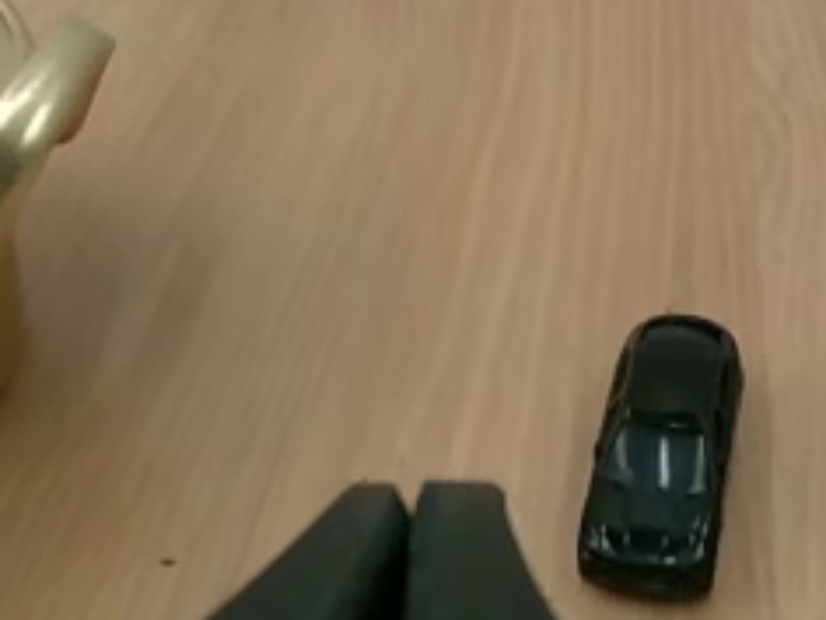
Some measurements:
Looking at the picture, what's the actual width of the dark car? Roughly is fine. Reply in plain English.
About 3 centimetres.
